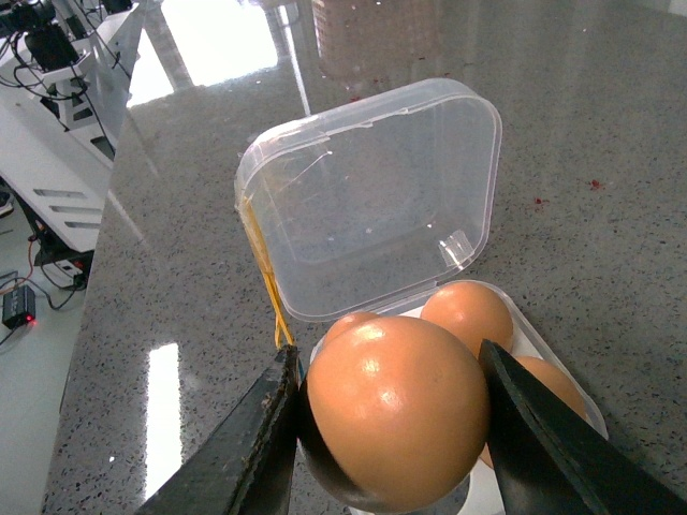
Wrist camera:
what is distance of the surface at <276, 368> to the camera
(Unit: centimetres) 8.6 cm
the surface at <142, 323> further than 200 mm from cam yes
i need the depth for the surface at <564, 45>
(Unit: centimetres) 49.4 cm
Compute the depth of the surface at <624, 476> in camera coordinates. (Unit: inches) 2.4 in
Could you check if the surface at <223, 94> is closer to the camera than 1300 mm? yes
